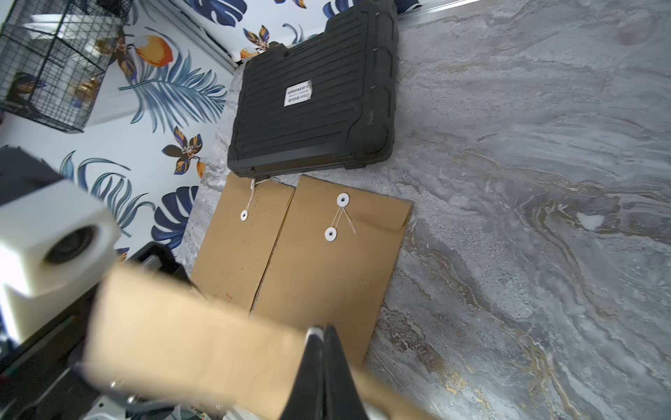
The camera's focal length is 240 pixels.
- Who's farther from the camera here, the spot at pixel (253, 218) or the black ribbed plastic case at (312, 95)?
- The spot at pixel (253, 218)
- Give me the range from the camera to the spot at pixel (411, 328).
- 0.33 m
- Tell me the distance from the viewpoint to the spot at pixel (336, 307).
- 0.40 m
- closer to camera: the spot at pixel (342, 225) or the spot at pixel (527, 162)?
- The spot at pixel (527, 162)
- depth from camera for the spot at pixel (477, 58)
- 0.37 m
